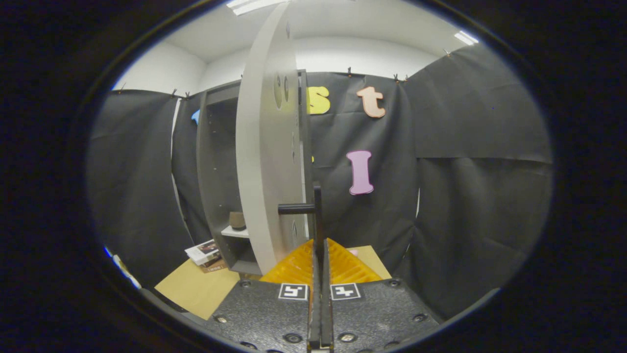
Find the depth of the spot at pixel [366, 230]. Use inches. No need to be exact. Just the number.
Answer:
40
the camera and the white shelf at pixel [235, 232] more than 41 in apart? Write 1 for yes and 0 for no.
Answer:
0
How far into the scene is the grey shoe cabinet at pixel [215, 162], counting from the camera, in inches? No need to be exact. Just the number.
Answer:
21
